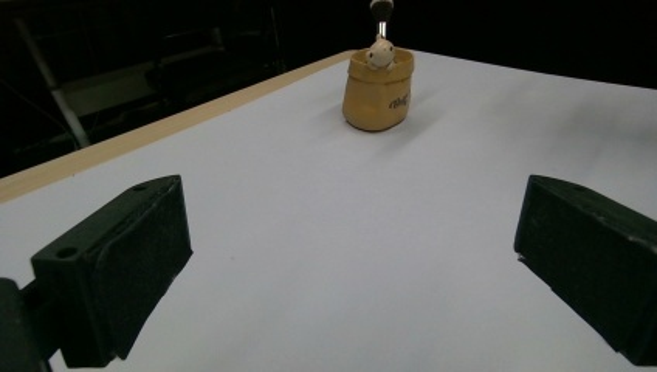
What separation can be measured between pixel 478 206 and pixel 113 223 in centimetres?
28.4

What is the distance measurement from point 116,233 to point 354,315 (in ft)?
0.580

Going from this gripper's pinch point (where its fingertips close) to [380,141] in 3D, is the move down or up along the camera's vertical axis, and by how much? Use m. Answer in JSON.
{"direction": "up", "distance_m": 0.053}

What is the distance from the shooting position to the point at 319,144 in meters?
0.384

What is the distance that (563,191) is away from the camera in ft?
0.273

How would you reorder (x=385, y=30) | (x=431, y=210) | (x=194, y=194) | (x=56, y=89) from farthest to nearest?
(x=56, y=89) → (x=385, y=30) → (x=194, y=194) → (x=431, y=210)

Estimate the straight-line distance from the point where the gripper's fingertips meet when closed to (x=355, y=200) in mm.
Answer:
193

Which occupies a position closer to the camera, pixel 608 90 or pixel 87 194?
pixel 87 194

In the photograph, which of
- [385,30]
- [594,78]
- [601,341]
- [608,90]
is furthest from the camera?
[594,78]

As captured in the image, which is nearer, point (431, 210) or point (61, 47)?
point (431, 210)

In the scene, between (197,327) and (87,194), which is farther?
(87,194)

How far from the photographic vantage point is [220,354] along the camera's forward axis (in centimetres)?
19.7

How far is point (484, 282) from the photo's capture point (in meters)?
0.229

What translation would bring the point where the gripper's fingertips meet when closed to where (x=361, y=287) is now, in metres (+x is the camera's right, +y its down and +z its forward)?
(0.013, 0.068, 0.119)

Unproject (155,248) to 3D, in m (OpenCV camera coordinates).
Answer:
(-0.039, 0.014, 0.075)

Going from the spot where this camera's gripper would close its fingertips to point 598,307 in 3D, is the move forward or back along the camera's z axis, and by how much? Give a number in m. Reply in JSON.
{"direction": "back", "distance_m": 0.039}

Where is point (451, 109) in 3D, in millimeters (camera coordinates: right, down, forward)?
(163, -102, 446)

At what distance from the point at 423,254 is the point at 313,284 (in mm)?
85

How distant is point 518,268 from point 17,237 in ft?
1.307

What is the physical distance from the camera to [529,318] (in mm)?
207

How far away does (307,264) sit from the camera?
24.8cm

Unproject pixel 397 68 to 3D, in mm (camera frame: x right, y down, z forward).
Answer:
(75, -127, 364)

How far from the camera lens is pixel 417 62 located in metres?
0.604

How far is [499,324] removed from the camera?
0.205 meters

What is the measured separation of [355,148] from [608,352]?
10.44 inches

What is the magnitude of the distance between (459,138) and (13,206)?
1.503 feet

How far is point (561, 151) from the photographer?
35.7 centimetres
